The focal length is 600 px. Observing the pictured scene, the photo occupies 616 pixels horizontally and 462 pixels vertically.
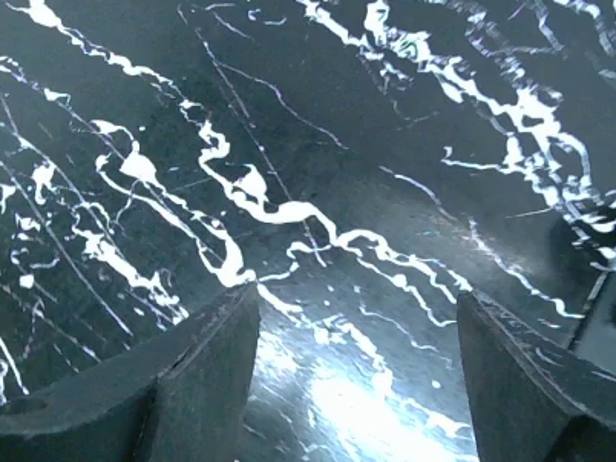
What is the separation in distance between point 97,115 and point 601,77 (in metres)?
0.296

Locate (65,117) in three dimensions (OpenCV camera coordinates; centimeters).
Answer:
(-12.4, -5.8, 31.7)

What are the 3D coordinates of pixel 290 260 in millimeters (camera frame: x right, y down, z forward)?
(-9, 15, 313)

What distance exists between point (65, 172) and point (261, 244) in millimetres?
105

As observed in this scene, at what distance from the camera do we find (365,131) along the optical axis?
0.332 m

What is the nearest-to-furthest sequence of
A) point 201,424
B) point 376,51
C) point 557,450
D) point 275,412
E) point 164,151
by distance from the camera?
point 557,450, point 201,424, point 275,412, point 164,151, point 376,51

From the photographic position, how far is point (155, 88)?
1.068 ft

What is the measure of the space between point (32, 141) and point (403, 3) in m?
0.219

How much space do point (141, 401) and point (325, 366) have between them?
23.4cm

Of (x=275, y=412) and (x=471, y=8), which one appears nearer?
(x=275, y=412)

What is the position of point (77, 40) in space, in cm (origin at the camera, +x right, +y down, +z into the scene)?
(-12.2, -10.1, 32.7)

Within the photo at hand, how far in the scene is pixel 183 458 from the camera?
0.295ft

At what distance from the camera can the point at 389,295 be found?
31.4 cm

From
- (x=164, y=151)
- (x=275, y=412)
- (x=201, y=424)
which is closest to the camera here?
(x=201, y=424)

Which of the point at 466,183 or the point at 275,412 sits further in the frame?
the point at 466,183

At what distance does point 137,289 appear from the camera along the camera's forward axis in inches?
11.92

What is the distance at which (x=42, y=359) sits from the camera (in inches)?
11.48

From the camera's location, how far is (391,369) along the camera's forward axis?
0.306m

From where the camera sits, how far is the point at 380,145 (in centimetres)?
33.1

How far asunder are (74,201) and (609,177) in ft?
0.979

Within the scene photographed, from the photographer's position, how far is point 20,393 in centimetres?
28.7
